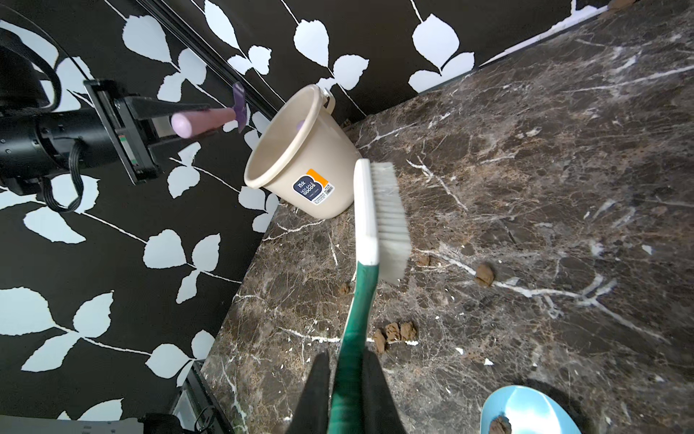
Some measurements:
### Which way, and how far, should the hand shift sideways to be centered on the brush located at (384, 247) (cm)?
right 1.9 cm

### In the end effector frame, what up/down move lines me up with the brush located at (384, 247) (cm)?
up 2.6 cm

### The brush located at (384, 247) — depth (cm)?
11.6 cm

